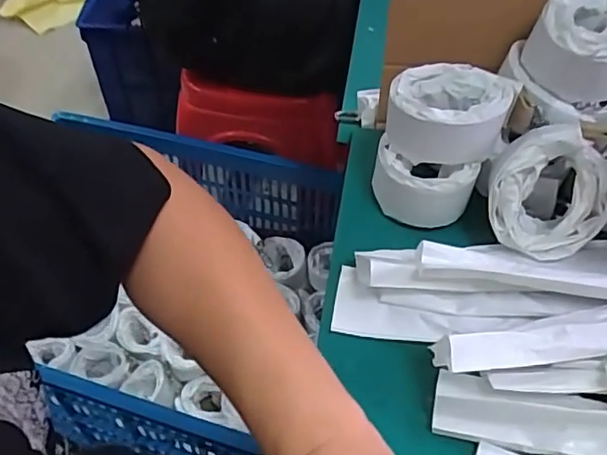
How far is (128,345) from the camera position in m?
1.129

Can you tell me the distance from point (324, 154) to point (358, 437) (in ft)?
2.700

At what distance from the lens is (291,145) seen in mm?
1081

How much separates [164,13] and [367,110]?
1.722 ft

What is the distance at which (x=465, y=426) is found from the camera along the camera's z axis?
0.387 metres

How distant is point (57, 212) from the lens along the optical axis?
0.256 m

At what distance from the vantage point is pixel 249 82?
103.5cm

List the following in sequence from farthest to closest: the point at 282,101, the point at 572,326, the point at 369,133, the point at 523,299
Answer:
the point at 282,101, the point at 369,133, the point at 523,299, the point at 572,326

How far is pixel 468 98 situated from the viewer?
1.601 feet

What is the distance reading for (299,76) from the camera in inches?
39.11

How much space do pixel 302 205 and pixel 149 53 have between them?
73.5 cm

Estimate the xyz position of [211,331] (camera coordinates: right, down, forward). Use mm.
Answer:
(-52, 58, 322)

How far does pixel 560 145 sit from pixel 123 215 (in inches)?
12.54

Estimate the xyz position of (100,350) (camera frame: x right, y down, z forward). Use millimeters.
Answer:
(-397, 238, 1117)

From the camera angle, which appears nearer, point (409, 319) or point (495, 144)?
point (409, 319)

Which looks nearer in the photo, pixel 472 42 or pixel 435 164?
pixel 435 164

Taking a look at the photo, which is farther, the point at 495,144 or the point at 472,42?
the point at 472,42

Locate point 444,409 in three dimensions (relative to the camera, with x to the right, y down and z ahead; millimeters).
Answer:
(93, 119, 390)

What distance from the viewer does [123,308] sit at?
1.161 m

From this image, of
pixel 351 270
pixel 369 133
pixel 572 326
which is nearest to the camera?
pixel 572 326

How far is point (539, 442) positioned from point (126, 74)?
1.508 metres

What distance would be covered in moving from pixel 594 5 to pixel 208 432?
60.8 centimetres

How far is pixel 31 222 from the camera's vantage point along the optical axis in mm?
242
